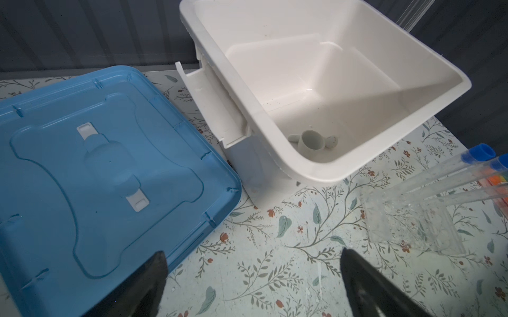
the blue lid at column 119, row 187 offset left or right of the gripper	7.2 inches to the left
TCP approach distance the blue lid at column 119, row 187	5.6 inches
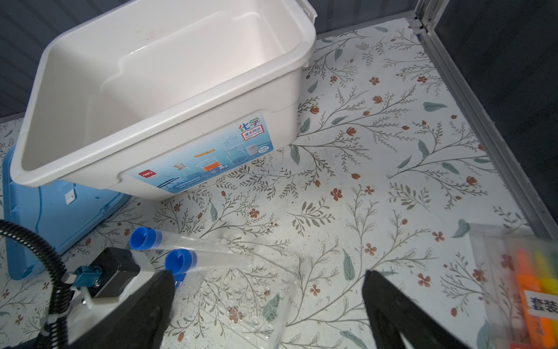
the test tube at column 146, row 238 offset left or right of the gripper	3.5 inches to the left
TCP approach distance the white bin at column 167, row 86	13.5 inches
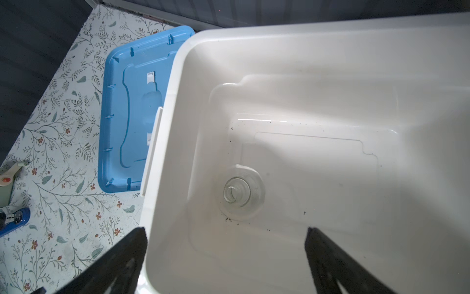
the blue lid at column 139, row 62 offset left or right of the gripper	8.1 inches to the left
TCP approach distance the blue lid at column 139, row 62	15.0 inches
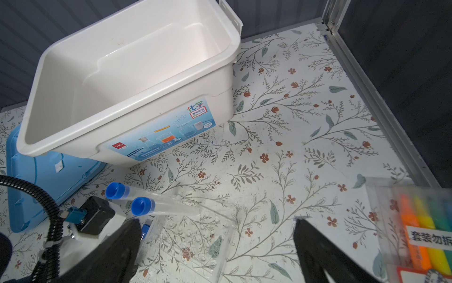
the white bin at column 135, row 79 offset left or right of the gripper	7.9 inches to the left
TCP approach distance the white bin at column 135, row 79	14.1 inches
